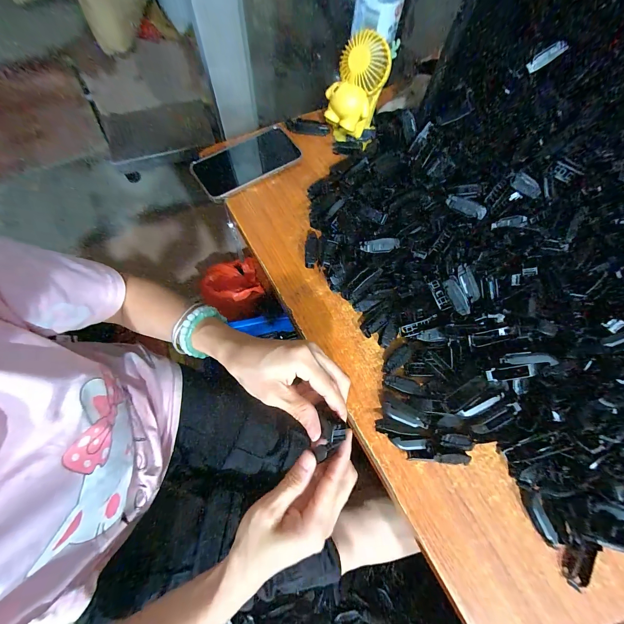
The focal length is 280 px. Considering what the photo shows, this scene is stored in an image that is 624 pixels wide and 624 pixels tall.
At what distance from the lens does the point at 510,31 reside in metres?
0.370

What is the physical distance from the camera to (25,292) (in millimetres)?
222

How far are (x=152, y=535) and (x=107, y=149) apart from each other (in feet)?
5.072

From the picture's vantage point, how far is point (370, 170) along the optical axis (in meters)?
0.410

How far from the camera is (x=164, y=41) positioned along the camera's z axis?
1359mm

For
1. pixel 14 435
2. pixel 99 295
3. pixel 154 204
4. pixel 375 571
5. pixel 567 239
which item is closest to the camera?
pixel 14 435

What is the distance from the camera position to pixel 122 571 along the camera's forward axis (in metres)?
0.335

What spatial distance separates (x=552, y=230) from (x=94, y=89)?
189.7 centimetres

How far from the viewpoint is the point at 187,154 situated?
1.039 metres

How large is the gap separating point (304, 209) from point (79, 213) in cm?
131.8

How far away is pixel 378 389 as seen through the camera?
34.8 centimetres

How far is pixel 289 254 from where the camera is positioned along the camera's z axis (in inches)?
16.05

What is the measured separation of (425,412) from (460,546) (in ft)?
0.455

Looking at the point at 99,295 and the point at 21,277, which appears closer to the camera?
the point at 21,277

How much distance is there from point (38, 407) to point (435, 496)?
38.4 centimetres

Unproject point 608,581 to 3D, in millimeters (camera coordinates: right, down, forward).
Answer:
(310, 282, 294)

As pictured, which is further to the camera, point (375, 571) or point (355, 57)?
point (375, 571)

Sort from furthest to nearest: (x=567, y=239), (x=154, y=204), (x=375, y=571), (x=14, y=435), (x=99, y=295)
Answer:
(x=154, y=204)
(x=375, y=571)
(x=567, y=239)
(x=99, y=295)
(x=14, y=435)

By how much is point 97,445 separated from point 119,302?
0.490ft

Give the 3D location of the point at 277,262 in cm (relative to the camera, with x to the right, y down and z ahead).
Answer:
(-5.0, -7.1, 40.3)

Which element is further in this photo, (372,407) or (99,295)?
(372,407)

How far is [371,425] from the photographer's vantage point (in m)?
0.334

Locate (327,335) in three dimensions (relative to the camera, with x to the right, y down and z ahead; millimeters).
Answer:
(20, 30, 370)
